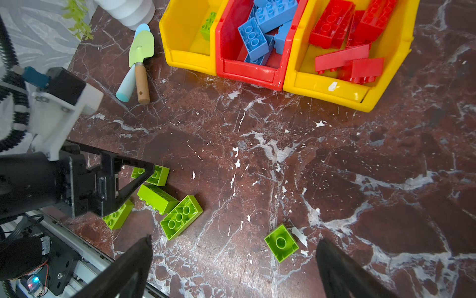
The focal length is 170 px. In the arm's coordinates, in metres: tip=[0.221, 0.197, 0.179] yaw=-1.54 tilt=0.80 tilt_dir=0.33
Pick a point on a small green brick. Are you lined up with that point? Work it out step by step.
Small green brick: at (281, 242)
Where the gripper would land if lowered vertically: (263, 219)
Gap right in the image ≈ 0.023 m
Gap up in the image ≈ -0.026 m
Image right, in the arm's axes = (cos(yaw), sin(yaw)) = (cos(-1.54), sin(-1.54)) = (0.031, -1.000)
Image up, in the arm's axes = (-sin(yaw), cos(yaw)) = (1.000, 0.031)
Move = gap right · image right + gap up · image up = 0.023 · (0.031, -1.000) + (-0.026) · (1.000, 0.031) = (-0.025, -0.024) m
New position = tip + move = (0.221, 0.197) + (-0.025, -0.024) = (0.196, 0.173) m
Length of the move = √((-0.025)² + (-0.024)²) = 0.035 m
Lined up (within 0.02 m)? 0.035 ≥ 0.02, so no
